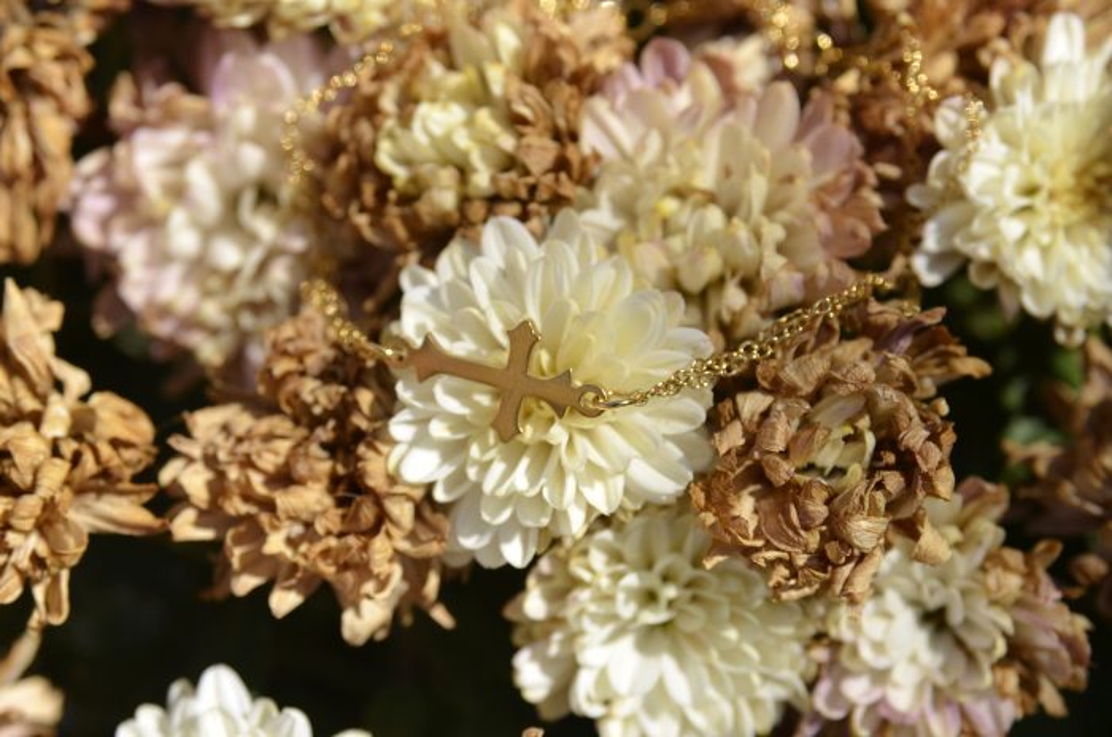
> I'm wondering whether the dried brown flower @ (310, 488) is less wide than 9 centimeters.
yes
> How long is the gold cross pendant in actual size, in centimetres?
2.6
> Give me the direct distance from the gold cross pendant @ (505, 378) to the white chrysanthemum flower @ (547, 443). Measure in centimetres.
1.0
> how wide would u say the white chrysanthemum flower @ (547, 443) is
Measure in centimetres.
4.0
